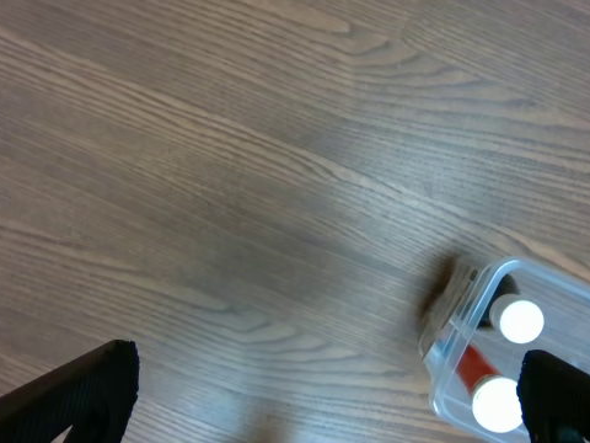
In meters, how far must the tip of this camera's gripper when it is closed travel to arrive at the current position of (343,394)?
0.321

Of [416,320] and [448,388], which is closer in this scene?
[448,388]

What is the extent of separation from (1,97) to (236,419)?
37.2 centimetres

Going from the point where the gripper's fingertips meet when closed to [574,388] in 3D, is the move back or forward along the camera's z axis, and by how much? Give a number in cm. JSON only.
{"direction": "back", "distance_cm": 2.5}

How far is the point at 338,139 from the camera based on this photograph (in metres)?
0.367

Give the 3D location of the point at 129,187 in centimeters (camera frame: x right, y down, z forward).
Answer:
(-15.2, -3.1, 38.4)

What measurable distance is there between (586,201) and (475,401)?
0.242 m

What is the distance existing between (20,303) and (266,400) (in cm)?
25.2

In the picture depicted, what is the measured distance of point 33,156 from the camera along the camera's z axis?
38.8 cm

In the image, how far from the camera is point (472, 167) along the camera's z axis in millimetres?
360

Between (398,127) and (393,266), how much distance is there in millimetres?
129

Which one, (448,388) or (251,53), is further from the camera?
(251,53)

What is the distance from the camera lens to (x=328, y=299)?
0.378 m

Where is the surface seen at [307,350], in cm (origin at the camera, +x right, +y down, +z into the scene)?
(1.3, 12.3, 38.3)

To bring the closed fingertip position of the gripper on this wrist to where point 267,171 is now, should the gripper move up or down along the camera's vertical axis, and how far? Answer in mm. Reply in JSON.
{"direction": "up", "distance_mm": 80}

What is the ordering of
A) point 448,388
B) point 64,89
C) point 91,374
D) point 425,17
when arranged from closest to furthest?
point 91,374 → point 448,388 → point 425,17 → point 64,89

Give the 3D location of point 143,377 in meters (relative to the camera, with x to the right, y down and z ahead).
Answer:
(-0.146, 0.150, 0.396)

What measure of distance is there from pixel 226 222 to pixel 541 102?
31.3 centimetres

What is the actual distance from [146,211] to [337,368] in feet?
0.768

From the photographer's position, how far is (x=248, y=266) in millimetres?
381

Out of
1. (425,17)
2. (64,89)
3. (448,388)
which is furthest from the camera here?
(64,89)

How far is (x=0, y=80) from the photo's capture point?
0.385 metres

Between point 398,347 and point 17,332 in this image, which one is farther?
point 17,332

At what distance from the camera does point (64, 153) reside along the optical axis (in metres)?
0.386

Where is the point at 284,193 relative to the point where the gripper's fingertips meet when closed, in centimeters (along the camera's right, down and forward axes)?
(-1.6, -6.0, 27.9)

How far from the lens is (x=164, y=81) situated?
0.375 meters

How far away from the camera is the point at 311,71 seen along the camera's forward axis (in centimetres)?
36.4
